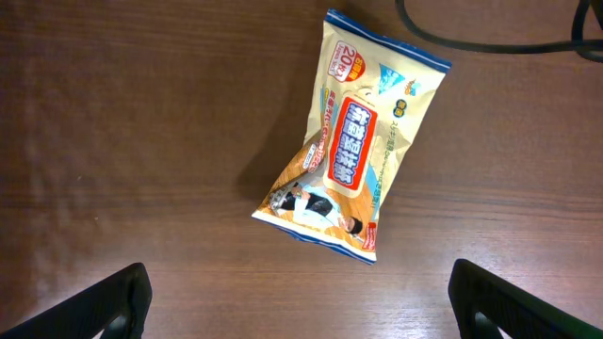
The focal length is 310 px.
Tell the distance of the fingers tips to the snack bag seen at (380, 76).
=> Roughly 25.6 cm.
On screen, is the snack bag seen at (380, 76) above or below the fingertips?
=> Above.
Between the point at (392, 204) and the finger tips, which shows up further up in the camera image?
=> The point at (392, 204).
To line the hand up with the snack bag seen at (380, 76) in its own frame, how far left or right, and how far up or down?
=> Right 7.7 cm, then up 2.2 cm.
